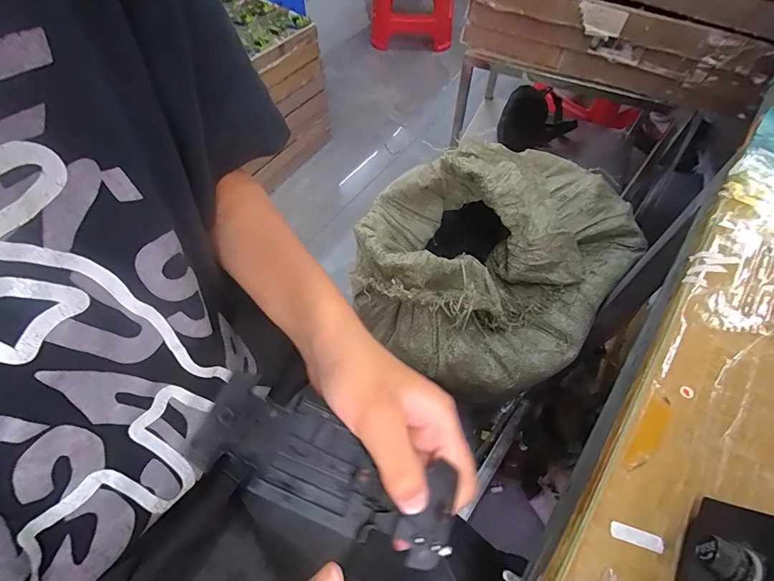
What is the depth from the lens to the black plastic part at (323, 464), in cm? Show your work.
Opposite edges: (191, 439), (449, 555)
True span across the view ≈ 13.6 cm
Span in pixels = √((449 - 191)² + (555 - 439)²) = 283 px
Focal length ≈ 400 px
Distance from the camera = focal length × true span / span in pixels = 400 × 13.6 / 283 = 19.2 cm
